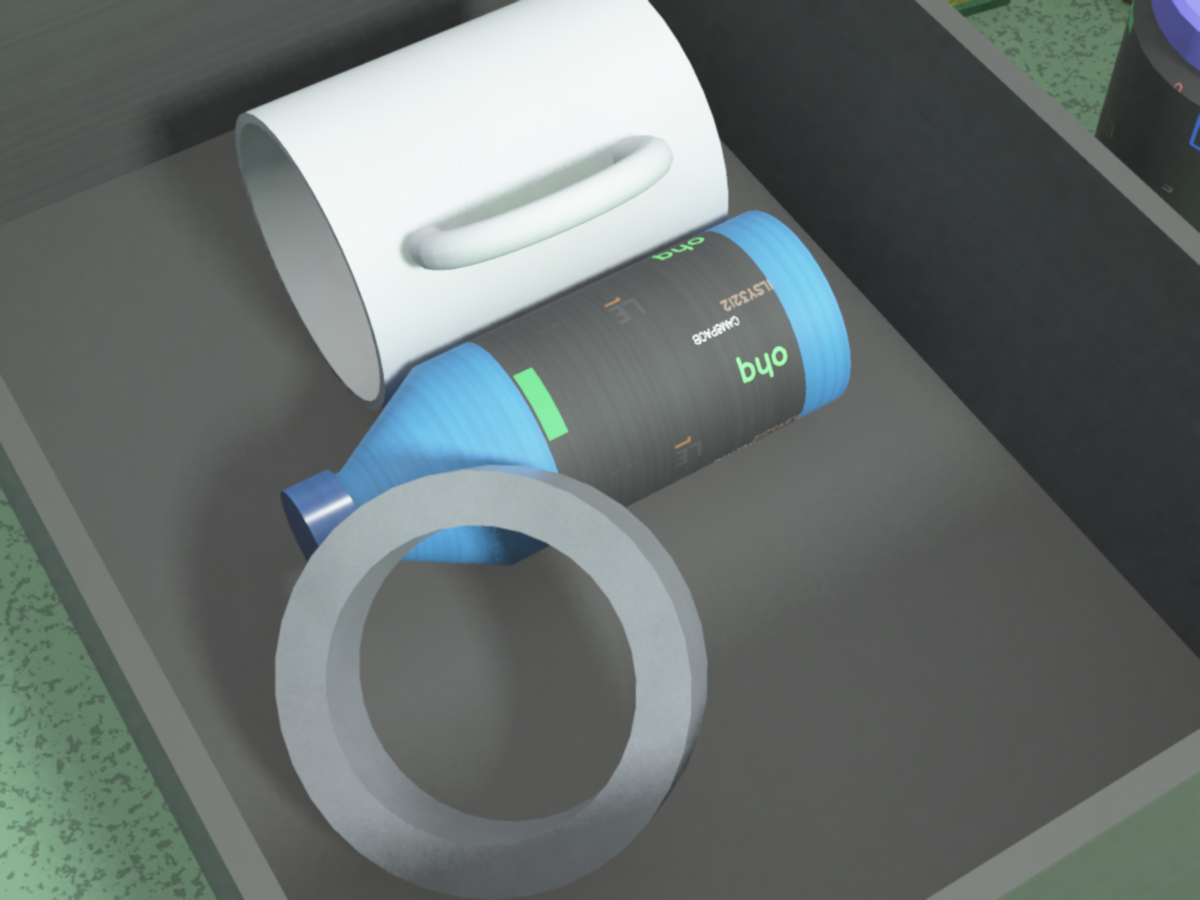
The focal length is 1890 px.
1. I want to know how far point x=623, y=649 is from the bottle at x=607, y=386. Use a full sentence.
The segment joining point x=623, y=649 and the bottle at x=607, y=386 has a length of 7.3 cm.
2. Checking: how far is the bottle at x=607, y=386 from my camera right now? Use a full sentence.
From the viewpoint of this photo, the bottle at x=607, y=386 is 49.2 cm away.
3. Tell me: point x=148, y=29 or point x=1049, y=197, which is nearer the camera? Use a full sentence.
Between point x=1049, y=197 and point x=148, y=29, the nearer to the camera turns out to be point x=1049, y=197.
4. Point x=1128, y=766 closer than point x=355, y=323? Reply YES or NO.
YES
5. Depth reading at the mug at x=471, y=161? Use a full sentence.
The camera sees the mug at x=471, y=161 at a depth of 50.0 cm.
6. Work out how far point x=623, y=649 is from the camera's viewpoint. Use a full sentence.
The estimated depth of point x=623, y=649 from the camera is 50.9 cm.
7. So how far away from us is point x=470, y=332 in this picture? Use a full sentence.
The distance between the lens and point x=470, y=332 is 51.6 cm.
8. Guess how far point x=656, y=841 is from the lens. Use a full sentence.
The camera is separated from point x=656, y=841 by 47.7 cm.
